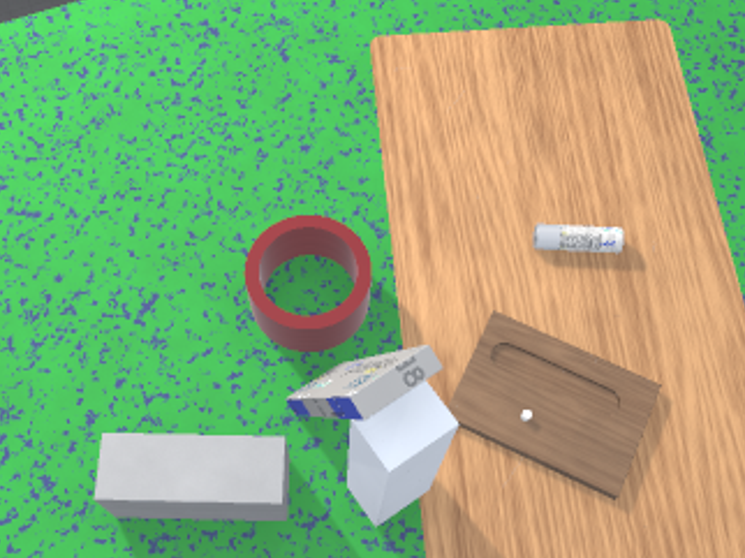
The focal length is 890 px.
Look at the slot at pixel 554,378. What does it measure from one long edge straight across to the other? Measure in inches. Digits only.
0.9
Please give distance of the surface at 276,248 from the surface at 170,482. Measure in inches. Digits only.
8.3
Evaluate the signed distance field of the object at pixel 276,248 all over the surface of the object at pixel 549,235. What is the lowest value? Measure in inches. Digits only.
5.6
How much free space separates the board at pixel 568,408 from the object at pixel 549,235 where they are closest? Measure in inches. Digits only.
2.7
